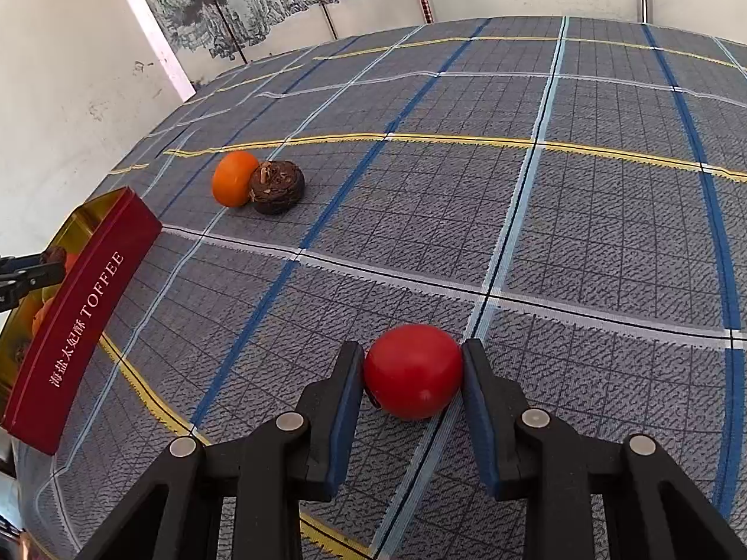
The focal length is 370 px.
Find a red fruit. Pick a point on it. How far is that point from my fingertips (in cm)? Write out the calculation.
Where the fingertips would meet: at (416, 359), depth ≈ 12.9 cm
Red fruit: at (412, 370), depth ≈ 10.2 cm
Ahead = object depth - fingertip depth = 10.2 - 12.9 = -2.7 cm
Right of the fingertips ≈ -0.1 cm
Down from the fingertips ≈ -0.5 cm
Straight-line distance = sqrt(ahead^2 + right^2 + down^2) = sqrt((-2.7)^2 + (-0.1)^2 + (-0.5)^2) = 2.7 cm
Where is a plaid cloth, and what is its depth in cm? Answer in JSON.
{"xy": [621, 235], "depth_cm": 14.3}
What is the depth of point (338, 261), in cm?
17.7
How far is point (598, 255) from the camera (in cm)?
14.0
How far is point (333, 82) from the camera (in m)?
0.36
